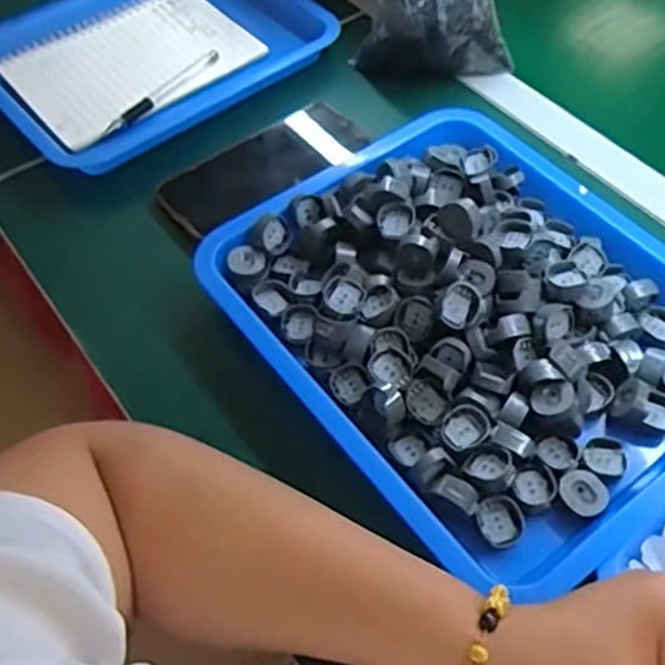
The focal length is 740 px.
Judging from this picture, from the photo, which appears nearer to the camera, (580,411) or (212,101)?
(580,411)

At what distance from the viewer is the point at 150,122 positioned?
0.62 meters

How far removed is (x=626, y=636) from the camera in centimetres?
28.2

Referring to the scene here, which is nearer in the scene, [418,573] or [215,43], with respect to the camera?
[418,573]

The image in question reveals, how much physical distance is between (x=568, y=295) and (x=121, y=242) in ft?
1.07

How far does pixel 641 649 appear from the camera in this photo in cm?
28.2

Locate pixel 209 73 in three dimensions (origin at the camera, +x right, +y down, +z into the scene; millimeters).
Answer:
(-105, -223, 654)

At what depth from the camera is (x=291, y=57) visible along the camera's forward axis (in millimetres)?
648

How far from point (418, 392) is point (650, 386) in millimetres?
140

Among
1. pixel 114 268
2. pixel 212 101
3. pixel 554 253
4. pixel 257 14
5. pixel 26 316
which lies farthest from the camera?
pixel 26 316

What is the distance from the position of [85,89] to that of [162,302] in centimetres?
21.4

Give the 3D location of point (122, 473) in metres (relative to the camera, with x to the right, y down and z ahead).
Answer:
(-0.105, 0.071, 0.375)

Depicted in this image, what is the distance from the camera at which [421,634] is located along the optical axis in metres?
0.32

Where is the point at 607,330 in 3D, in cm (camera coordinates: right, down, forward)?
(17.6, -0.1, 46.1)

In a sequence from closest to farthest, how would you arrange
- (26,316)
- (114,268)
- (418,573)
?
(418,573), (114,268), (26,316)

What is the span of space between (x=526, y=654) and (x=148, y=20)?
62.7cm

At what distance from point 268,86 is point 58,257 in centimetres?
23.3

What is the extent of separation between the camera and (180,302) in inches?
22.06

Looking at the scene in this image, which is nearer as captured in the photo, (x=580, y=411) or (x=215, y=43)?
(x=580, y=411)

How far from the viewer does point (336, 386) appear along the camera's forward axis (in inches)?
18.35

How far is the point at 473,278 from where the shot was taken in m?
0.47

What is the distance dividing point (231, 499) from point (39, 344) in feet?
3.92

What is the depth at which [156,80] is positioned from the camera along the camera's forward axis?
64.8 centimetres
